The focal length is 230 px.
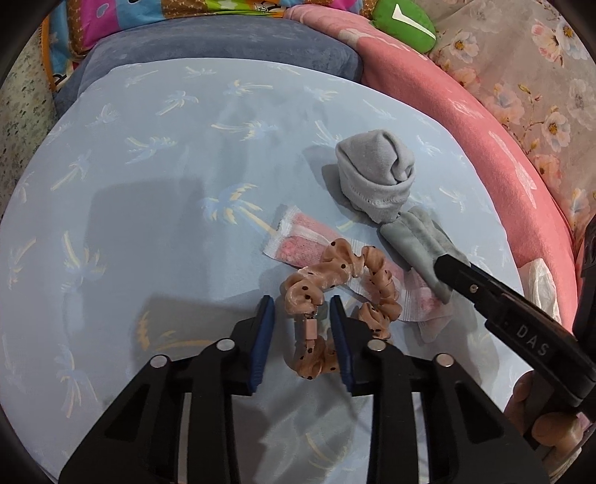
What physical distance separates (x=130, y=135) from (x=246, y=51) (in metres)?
0.348

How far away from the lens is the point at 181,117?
0.168 m

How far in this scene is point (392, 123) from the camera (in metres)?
0.266

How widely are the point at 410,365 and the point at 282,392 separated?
7.1cm

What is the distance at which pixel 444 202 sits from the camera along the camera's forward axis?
0.730ft

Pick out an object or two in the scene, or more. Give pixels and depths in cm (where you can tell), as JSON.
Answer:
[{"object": "peach dotted scrunchie", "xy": [335, 294]}, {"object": "rolled grey sock", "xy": [376, 179], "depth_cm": 13.5}, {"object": "light blue palm-print pillow", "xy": [149, 185], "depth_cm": 13.1}, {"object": "pink blanket", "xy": [484, 142], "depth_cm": 33.9}, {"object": "green cushion", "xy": [402, 19]}, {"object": "dark blue cushion", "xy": [208, 44]}]

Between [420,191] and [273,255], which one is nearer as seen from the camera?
[273,255]

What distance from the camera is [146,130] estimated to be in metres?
0.151

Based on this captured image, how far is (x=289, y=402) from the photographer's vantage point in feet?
0.334

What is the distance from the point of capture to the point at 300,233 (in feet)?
0.466

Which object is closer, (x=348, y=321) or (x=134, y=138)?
(x=348, y=321)

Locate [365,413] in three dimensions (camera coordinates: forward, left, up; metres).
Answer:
(0.107, -0.038, -0.103)

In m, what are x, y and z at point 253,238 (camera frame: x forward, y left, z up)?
(0.138, 0.030, 0.003)

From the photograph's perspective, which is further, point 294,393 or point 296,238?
point 296,238

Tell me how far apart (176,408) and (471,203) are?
0.355 m

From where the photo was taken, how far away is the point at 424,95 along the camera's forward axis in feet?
1.319

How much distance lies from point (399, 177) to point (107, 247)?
191 mm

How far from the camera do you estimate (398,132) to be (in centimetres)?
25.9
